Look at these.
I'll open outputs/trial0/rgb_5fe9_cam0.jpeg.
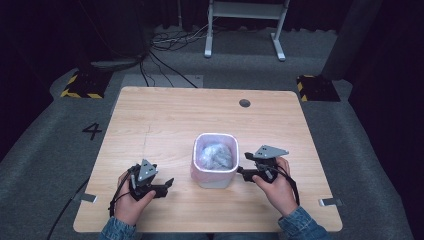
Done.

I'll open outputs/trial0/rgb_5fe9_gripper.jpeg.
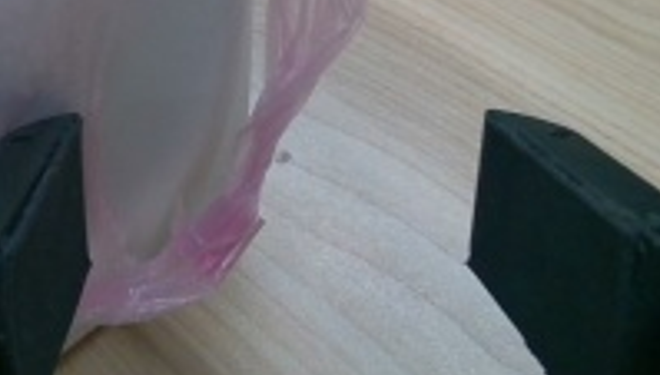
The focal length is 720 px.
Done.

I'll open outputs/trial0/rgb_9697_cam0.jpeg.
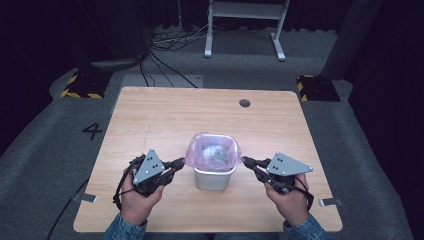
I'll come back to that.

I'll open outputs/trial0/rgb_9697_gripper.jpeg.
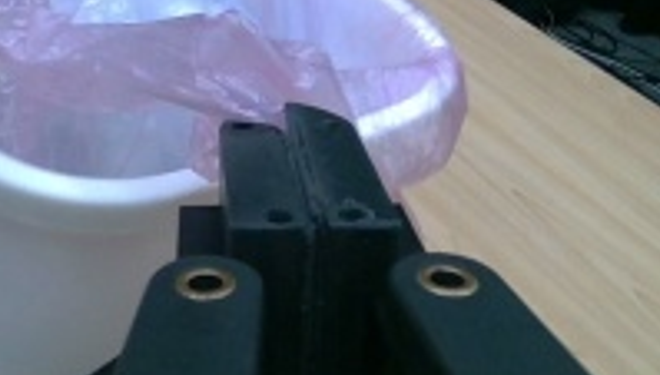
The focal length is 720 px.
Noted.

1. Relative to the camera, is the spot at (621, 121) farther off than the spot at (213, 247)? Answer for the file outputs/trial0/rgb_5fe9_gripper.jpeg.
yes
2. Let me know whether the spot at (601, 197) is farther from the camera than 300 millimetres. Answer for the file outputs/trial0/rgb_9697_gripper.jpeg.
yes
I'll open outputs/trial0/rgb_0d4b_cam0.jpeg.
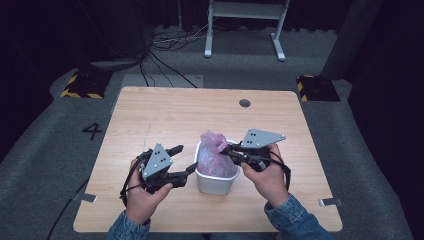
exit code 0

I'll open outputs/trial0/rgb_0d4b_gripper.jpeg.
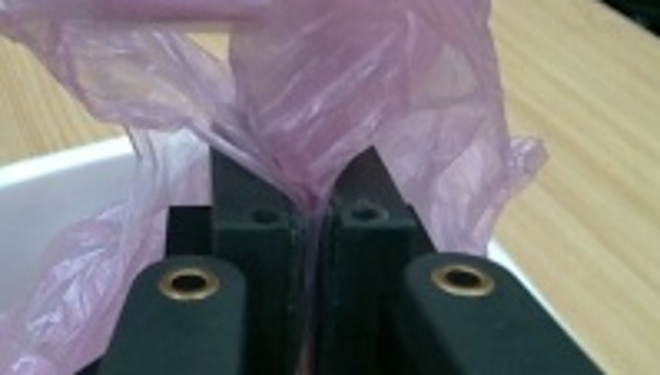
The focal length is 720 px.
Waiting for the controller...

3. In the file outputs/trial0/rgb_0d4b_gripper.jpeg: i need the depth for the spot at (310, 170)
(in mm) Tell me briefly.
106 millimetres or so.
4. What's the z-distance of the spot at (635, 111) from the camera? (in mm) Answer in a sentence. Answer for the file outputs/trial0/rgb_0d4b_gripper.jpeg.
The camera is 471 millimetres from the spot at (635, 111).
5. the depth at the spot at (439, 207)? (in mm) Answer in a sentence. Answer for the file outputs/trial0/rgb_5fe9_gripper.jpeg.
I'd say 186 millimetres.
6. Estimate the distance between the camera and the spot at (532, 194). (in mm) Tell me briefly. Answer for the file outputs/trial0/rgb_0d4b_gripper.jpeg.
Approximately 405 millimetres.
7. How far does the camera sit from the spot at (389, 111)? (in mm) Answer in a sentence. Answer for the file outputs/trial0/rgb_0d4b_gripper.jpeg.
That's 115 millimetres.
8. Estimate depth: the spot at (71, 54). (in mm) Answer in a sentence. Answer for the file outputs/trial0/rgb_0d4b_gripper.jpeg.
It's 102 millimetres away.
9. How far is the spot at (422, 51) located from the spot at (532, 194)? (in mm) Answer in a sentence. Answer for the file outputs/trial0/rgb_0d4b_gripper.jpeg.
It comes to 307 millimetres.
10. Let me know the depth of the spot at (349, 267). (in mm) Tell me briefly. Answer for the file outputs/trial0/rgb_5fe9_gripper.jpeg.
Roughly 175 millimetres from the viewpoint.
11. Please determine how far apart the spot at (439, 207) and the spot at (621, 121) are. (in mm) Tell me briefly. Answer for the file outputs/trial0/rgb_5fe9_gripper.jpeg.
~59 millimetres
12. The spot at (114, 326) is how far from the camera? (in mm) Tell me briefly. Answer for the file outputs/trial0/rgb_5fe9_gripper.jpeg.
Looks like 162 millimetres.
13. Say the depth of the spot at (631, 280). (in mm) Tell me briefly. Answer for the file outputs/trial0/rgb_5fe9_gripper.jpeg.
Somewhere near 76 millimetres.
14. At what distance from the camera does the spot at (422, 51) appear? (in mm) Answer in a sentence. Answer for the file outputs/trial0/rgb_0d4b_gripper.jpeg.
The camera is 113 millimetres from the spot at (422, 51).
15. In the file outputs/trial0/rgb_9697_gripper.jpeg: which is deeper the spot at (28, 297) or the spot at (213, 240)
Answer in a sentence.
The spot at (28, 297) is further.
